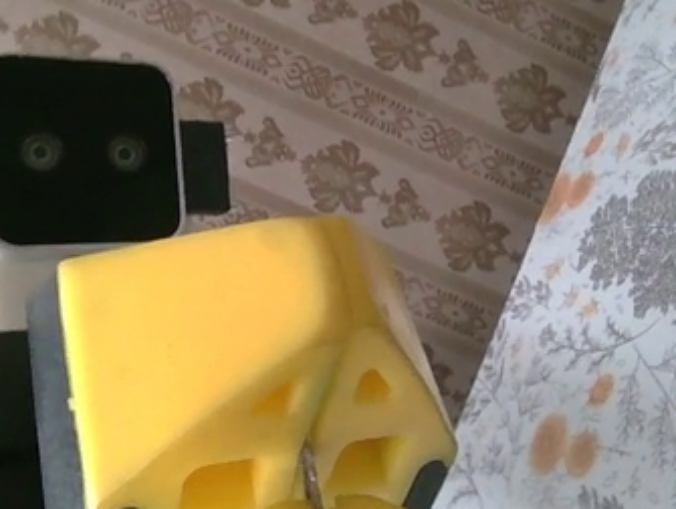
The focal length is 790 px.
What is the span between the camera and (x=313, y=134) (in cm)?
71.1

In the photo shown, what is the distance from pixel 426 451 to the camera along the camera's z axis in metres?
0.10

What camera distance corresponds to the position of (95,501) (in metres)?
0.09

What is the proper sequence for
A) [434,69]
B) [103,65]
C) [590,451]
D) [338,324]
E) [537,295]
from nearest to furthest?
[338,324] < [103,65] < [590,451] < [537,295] < [434,69]

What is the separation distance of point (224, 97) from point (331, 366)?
0.64m

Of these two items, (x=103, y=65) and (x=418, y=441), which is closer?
(x=418, y=441)

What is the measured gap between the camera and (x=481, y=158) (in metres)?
0.74

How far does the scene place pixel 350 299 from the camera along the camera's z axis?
8.5cm

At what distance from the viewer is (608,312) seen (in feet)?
1.64

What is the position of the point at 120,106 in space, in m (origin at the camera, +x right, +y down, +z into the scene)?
(-0.048, -0.033, 0.172)

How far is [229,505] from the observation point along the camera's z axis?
3.77 inches

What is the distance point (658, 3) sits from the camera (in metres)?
0.60

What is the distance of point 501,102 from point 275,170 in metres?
0.22

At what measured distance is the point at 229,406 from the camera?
0.09 metres

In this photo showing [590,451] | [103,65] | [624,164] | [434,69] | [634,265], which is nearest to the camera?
[103,65]

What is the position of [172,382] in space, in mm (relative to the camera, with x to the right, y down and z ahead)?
(-18, 14, 88)

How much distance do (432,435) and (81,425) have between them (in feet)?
0.14

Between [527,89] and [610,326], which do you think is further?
[527,89]

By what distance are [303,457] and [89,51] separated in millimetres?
649

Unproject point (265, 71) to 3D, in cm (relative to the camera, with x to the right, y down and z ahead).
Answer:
(-6.5, -16.4, 70.2)

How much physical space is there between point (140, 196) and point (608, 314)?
392mm

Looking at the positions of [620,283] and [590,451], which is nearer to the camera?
[590,451]
